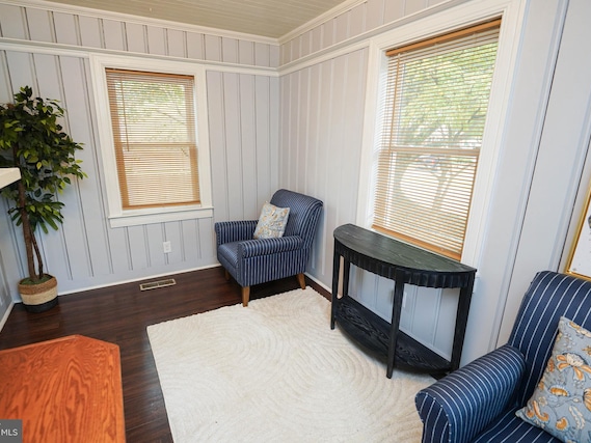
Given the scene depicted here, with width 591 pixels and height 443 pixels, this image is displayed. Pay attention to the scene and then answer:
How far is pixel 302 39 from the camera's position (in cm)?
308

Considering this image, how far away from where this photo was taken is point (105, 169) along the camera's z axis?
2941 millimetres

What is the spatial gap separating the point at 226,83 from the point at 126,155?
4.26 feet

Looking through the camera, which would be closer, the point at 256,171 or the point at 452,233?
the point at 452,233

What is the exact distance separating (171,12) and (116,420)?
3.10 meters

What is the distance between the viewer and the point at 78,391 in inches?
34.8

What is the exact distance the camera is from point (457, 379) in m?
1.23

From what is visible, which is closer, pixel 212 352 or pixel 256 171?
pixel 212 352

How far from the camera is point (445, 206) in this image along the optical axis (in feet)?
6.79

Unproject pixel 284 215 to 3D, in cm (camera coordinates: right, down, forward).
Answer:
(-12, -6, 308)

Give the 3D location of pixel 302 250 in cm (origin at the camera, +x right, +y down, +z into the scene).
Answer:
(7, 28, 300)

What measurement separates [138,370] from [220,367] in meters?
0.54

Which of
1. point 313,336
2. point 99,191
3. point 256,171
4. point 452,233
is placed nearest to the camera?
point 452,233

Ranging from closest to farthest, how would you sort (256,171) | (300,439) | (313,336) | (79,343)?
(79,343)
(300,439)
(313,336)
(256,171)

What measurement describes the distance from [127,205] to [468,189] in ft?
10.0

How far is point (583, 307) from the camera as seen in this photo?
4.18 ft

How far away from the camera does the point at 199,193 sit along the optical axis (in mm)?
3491

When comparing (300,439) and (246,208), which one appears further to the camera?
(246,208)

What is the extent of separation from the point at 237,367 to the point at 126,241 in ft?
6.28

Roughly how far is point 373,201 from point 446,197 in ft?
2.03

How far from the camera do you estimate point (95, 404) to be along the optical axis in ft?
2.79

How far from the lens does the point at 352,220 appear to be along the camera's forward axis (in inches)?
109

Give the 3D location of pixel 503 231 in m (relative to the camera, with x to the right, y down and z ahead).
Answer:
(1.13, 0.06, 1.74)
